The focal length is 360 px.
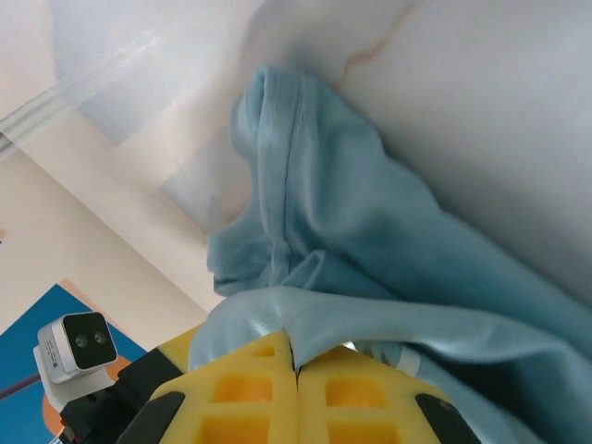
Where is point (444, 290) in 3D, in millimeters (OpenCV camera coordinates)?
(43, 20, 104)

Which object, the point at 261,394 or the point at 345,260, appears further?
the point at 345,260

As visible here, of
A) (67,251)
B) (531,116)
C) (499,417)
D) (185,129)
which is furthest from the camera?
(67,251)

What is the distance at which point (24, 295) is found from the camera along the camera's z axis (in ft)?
2.032

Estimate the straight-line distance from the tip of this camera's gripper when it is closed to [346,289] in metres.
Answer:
0.028

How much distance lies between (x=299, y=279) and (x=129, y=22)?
10.8 cm

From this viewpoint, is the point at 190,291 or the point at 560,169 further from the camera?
the point at 190,291

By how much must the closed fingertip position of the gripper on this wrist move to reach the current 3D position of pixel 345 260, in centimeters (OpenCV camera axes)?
(1.5, -2.1, 2.4)

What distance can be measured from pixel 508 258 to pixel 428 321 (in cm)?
2.7

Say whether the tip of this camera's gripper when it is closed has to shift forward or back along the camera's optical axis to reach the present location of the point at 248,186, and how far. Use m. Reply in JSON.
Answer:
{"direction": "forward", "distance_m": 0.076}

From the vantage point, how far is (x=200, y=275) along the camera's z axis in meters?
0.448

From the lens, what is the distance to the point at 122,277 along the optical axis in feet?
2.291

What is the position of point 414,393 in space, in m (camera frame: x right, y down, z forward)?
(0.021, 0.030, 0.063)

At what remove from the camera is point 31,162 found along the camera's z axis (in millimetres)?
638

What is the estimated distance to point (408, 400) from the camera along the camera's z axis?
6.1cm

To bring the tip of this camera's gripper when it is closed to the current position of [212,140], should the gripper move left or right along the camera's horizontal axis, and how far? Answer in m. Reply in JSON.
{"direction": "left", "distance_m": 0.037}

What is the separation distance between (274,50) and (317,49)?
0.57 inches

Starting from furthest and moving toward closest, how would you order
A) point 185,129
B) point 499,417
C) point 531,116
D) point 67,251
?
point 67,251
point 185,129
point 499,417
point 531,116

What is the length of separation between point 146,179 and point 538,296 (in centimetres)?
25.0

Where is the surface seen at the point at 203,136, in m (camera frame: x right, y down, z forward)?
(-0.040, -0.038, 0.160)

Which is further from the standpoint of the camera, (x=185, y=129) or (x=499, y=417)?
(x=185, y=129)

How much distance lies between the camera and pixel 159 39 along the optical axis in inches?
4.88

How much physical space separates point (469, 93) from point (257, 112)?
5.9 centimetres

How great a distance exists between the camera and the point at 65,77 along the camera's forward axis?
20.7 cm

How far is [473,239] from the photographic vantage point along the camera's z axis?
9.3cm

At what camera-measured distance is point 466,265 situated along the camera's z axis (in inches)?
3.80

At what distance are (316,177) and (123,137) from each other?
169 mm
